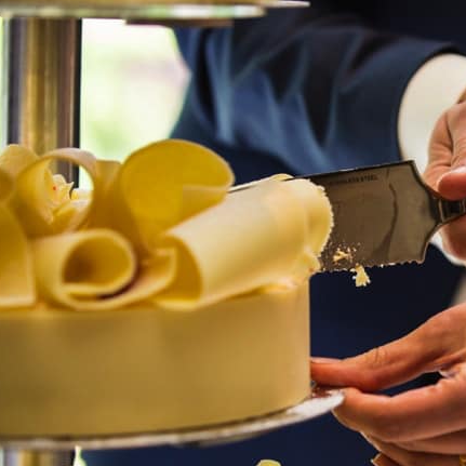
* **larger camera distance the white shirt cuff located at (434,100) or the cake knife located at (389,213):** white shirt cuff
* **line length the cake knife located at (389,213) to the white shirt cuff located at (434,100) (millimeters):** 211
